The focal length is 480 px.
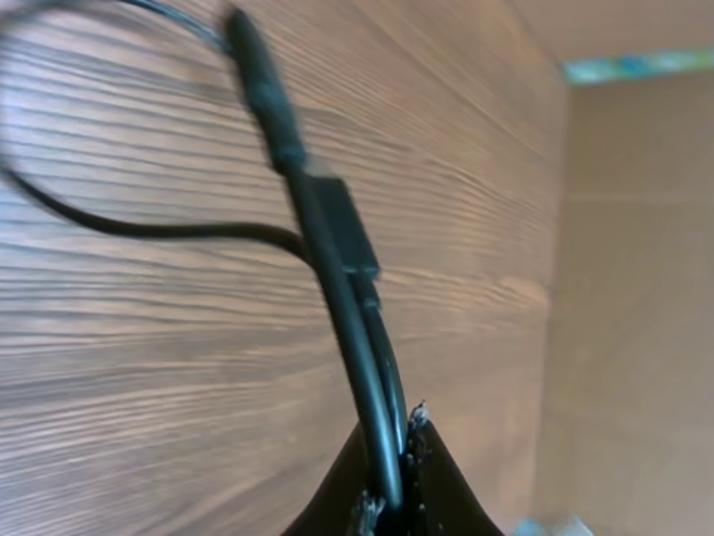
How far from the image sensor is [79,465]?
0.881ft

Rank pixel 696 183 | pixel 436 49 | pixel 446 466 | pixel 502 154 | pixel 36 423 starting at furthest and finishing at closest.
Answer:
pixel 696 183, pixel 502 154, pixel 436 49, pixel 36 423, pixel 446 466

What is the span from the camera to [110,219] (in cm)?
27.1

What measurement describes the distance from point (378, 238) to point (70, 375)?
26.5cm

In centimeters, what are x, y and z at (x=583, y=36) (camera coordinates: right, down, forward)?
(34.9, -35.6, 70.9)

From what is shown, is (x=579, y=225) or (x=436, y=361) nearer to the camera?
(x=436, y=361)

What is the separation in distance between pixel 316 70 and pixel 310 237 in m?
0.325

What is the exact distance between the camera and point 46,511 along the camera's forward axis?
25.9cm

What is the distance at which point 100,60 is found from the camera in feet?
0.856

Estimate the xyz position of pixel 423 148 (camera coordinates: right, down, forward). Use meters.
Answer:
(0.070, -0.124, 0.496)

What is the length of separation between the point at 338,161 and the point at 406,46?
153 mm

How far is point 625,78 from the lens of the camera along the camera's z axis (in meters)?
0.799

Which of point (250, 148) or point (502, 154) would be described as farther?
point (502, 154)

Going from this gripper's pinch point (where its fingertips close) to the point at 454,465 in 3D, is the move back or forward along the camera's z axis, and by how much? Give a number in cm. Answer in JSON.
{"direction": "back", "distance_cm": 2.5}

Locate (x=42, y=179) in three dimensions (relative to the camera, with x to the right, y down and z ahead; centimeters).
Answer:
(-15.0, -4.3, 24.6)

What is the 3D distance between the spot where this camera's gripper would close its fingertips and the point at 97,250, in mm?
229

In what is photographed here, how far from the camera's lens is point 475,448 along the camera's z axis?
2.119 feet

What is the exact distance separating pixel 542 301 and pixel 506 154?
0.968ft

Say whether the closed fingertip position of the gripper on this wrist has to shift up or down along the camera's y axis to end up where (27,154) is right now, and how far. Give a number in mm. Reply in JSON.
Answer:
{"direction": "up", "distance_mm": 87}

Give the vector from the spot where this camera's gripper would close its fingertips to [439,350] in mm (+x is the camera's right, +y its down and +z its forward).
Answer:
(89, 62, 461)

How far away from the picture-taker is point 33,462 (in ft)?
0.828

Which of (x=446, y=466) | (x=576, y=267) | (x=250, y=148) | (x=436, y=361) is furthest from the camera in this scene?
(x=576, y=267)

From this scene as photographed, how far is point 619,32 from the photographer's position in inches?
26.85

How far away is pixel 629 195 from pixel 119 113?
0.783 meters

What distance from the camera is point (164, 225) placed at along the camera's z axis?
0.293 meters

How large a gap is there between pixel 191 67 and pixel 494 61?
1.445 feet

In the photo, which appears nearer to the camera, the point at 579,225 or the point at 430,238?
the point at 430,238
